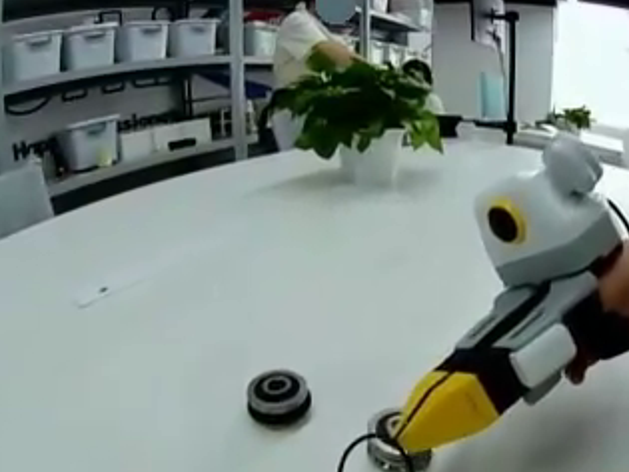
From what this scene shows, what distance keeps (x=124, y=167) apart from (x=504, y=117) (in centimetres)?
208.3

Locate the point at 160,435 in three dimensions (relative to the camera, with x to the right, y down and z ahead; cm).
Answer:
(-11.1, 13.1, 25.7)

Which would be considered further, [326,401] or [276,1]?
[276,1]

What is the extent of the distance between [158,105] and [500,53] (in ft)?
7.358

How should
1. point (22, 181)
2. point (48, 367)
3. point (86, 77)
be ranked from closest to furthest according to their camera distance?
point (48, 367) → point (22, 181) → point (86, 77)

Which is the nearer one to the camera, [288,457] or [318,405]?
[288,457]

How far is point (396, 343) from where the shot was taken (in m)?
0.347

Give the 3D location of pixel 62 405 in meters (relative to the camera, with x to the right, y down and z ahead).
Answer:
(-0.215, 0.126, 0.287)

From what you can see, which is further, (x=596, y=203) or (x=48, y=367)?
(x=48, y=367)

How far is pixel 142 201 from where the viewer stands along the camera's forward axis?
0.960 meters

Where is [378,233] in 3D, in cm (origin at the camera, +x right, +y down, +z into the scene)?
(9.3, -0.5, 61.8)

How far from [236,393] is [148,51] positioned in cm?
226.4

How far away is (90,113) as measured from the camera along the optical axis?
7.902 feet

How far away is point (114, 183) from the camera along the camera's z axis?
2.509 meters

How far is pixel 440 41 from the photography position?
5.225 m

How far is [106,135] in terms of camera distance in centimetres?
216.5

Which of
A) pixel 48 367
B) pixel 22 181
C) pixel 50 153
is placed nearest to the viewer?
pixel 48 367

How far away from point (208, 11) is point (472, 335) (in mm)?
3225

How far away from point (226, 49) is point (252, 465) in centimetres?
278.6

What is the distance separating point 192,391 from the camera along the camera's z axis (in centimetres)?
30.1

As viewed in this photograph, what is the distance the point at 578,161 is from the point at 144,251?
1.912ft

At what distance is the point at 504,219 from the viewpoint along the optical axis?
0.225 metres

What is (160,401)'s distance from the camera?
29.1 cm
